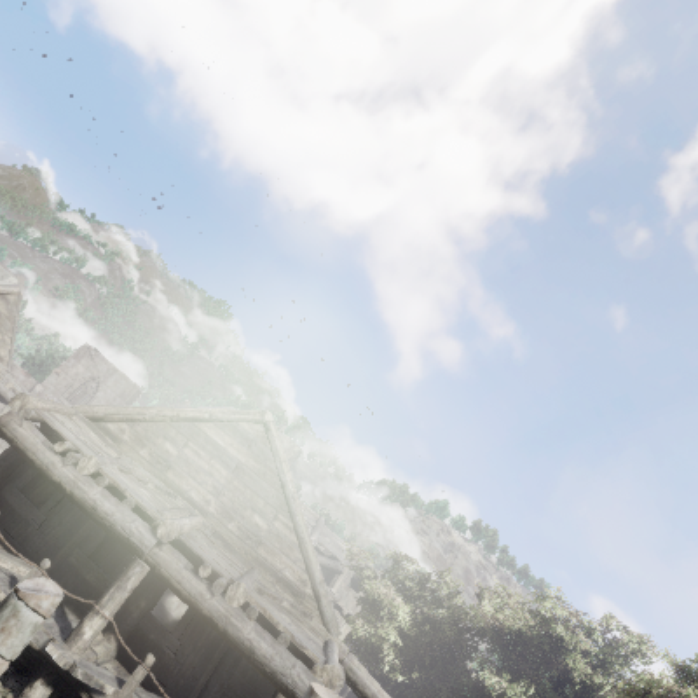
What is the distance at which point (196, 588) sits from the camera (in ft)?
37.9

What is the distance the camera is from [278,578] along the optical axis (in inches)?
555

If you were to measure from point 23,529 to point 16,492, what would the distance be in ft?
2.88

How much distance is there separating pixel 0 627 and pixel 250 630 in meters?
5.74

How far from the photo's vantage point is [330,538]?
35271 mm

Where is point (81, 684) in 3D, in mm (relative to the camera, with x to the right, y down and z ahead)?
(-4813, 5834, 10509)

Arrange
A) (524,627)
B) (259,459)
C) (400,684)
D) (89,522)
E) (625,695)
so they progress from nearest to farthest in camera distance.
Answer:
1. (625,695)
2. (89,522)
3. (259,459)
4. (524,627)
5. (400,684)

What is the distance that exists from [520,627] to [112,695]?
54.7 ft

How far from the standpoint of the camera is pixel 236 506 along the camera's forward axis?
14595 millimetres

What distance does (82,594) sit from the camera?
12963mm

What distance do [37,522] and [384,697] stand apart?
8769 mm

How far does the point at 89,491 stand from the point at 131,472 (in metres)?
1.60

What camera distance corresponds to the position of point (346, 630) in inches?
759

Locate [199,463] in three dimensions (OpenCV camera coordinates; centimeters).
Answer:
(-398, 287, 1489)

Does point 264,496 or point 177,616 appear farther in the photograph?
point 177,616

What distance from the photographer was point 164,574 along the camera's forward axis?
11.6m

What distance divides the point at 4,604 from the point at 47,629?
4711 millimetres

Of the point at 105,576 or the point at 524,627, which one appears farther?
the point at 524,627

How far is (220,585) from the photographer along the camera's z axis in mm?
11643

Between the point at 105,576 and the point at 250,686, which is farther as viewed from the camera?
the point at 250,686

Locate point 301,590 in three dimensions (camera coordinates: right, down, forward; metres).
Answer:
(-1.23, 5.54, 14.07)

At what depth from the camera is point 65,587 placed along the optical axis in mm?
12942

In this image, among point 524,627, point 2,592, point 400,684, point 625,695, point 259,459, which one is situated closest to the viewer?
point 2,592
